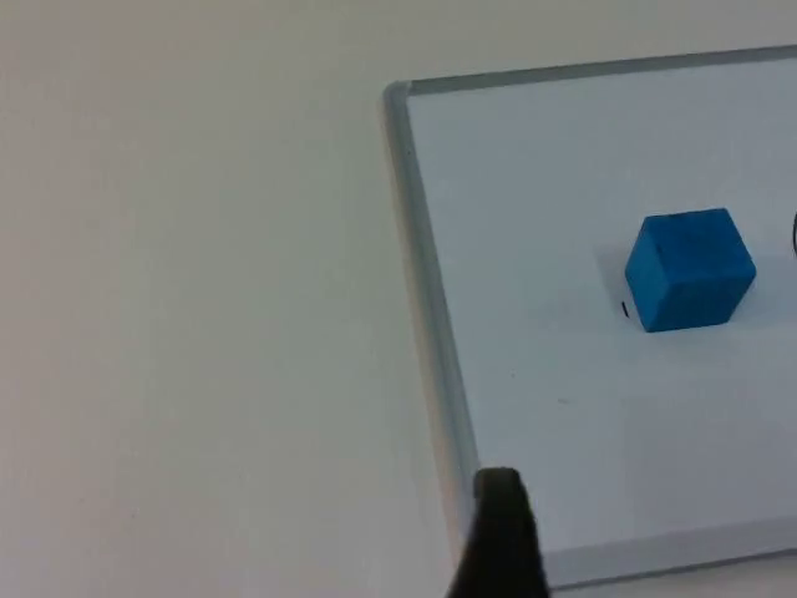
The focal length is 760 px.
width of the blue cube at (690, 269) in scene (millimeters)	74
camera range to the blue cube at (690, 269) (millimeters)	413
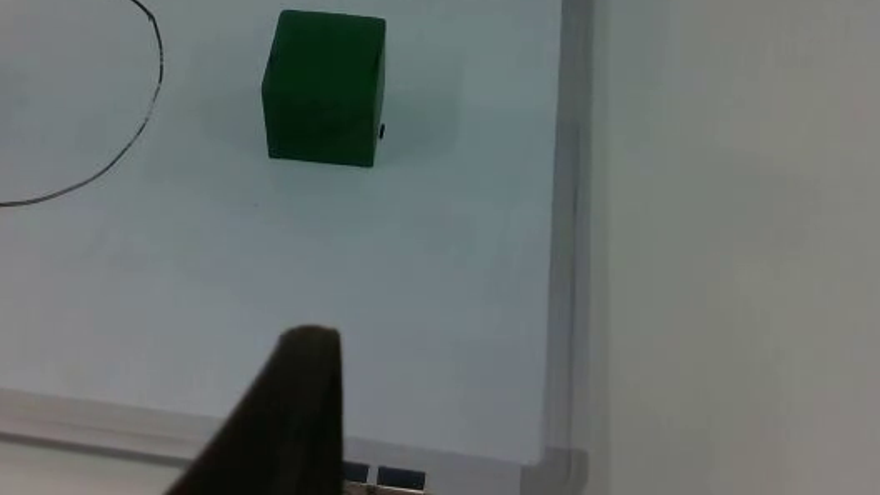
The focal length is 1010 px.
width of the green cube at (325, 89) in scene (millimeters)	51
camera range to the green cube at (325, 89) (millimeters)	430
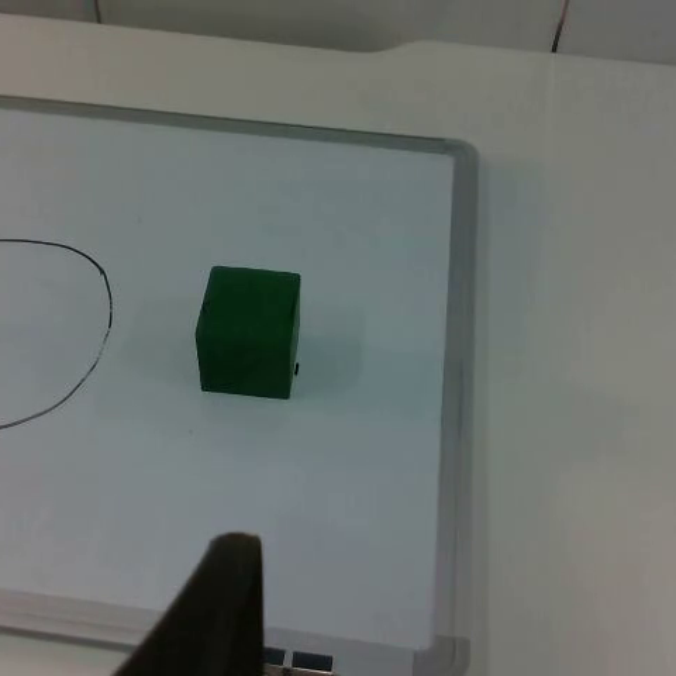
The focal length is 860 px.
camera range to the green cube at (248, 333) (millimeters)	431
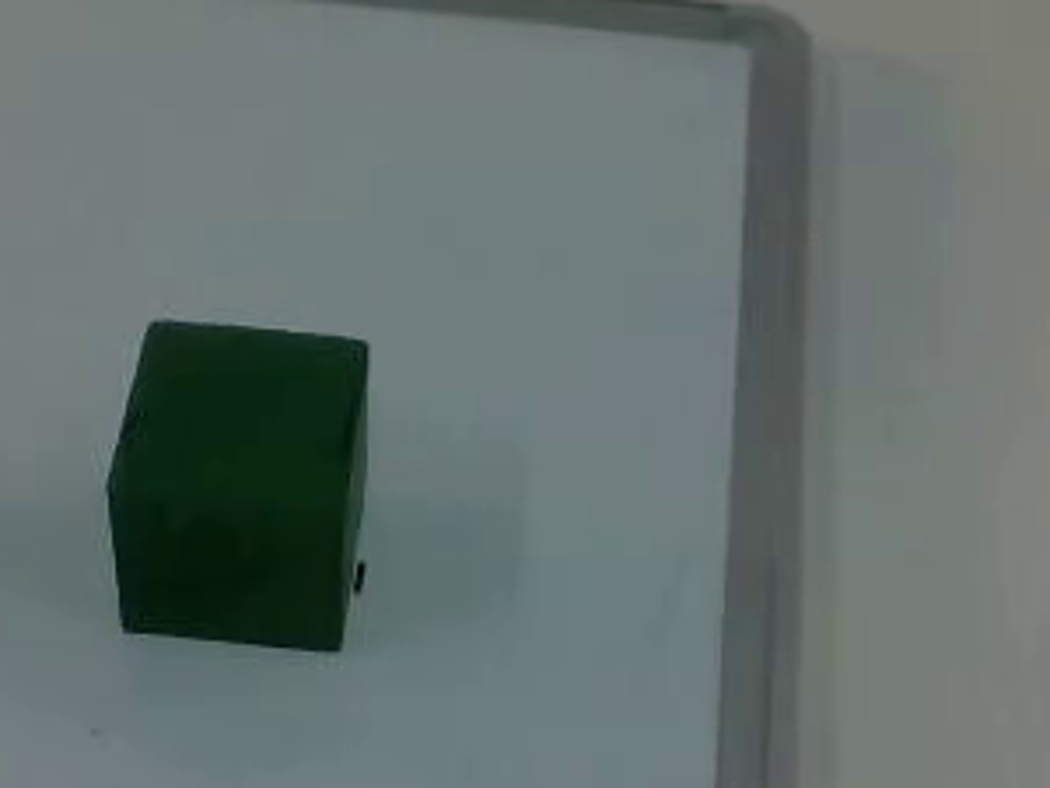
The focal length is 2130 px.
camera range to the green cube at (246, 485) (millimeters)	431
